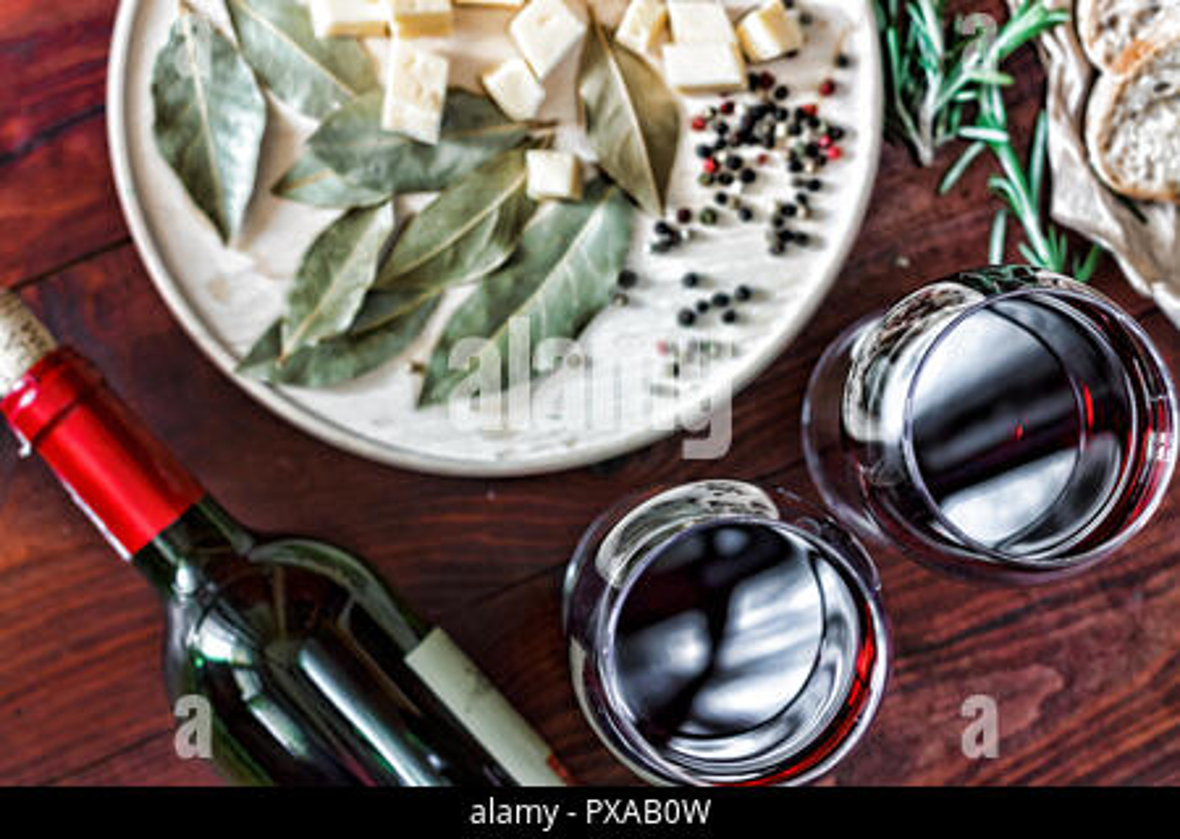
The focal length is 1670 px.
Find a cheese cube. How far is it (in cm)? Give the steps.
Location: (415, 93)
Edge pixels: (410, 45), (418, 140)
Apparent span = sqrt((418 - 410)^2 + (140 - 45)^2) = 95 px
Physical span ≈ 2.8 cm
Depth = focal length * physical span / apparent span = 1670 * 2.8 / 95 = 49.2 cm
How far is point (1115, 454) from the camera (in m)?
0.451
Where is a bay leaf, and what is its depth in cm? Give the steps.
Location: (541, 287)
Edge pixels: (420, 399), (628, 203)
Apparent span = sqrt((628 - 420)^2 + (399 - 203)^2) = 286 px
Physical span ≈ 8.5 cm
Depth = focal length * physical span / apparent span = 1670 * 8.5 / 286 = 49.6 cm
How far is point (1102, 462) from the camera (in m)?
0.455
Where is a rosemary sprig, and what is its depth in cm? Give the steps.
Location: (1018, 190)
Edge pixels: (984, 93), (1081, 281)
Apparent span = sqrt((1081 - 984)^2 + (281 - 93)^2) = 212 px
Physical span ≈ 6.5 cm
Depth = focal length * physical span / apparent span = 1670 * 6.5 / 212 = 51.2 cm
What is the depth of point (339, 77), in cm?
49.6
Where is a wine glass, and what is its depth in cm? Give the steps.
Location: (725, 635)
Edge pixels: (570, 565), (877, 706)
Apparent span = sqrt((877 - 570)^2 + (706 - 565)^2) = 338 px
Physical span ≈ 9.1 cm
Depth = focal length * physical span / apparent span = 1670 * 9.1 / 338 = 45.0 cm
